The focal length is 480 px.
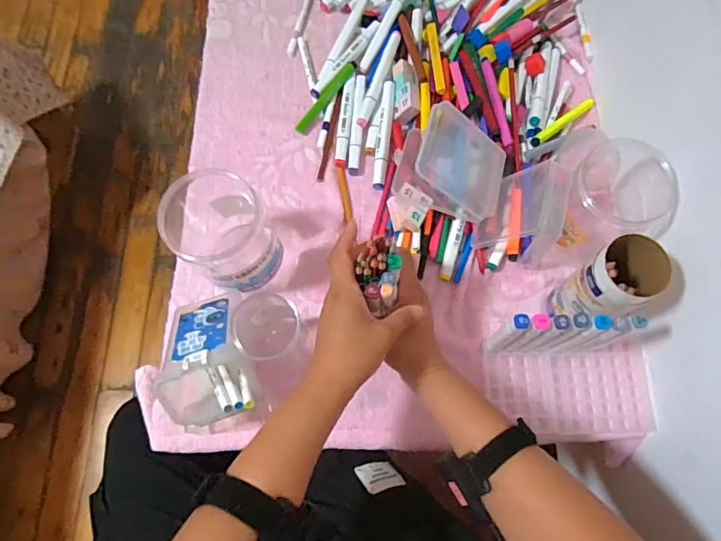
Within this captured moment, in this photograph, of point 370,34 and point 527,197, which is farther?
point 370,34

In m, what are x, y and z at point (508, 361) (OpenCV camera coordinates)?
(0.179, 0.110, 0.565)

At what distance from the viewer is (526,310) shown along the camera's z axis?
23.16 inches

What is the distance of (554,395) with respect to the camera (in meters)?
0.541

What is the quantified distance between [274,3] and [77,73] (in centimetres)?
97.9

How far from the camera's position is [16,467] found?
109.2cm

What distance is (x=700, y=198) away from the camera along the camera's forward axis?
44.5 centimetres

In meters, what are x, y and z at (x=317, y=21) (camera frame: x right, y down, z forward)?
(-0.065, -0.387, 0.756)

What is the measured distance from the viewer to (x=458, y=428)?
1.423 ft

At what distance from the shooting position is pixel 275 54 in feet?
2.434

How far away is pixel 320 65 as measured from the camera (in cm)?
72.1

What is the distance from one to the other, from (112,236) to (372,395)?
96.8 centimetres

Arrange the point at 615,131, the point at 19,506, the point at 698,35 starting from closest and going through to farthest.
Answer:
the point at 698,35
the point at 615,131
the point at 19,506

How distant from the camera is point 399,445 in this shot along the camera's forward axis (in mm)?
554

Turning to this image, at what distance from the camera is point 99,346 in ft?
3.858

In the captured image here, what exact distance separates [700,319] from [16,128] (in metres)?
1.203

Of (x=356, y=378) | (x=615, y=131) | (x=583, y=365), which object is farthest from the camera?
(x=615, y=131)

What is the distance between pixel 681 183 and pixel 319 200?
0.424 meters

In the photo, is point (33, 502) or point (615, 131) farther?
point (33, 502)

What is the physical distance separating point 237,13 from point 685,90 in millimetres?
648

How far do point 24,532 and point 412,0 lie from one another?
1274 mm

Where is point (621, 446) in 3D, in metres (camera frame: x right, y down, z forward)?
(0.323, 0.218, 0.571)
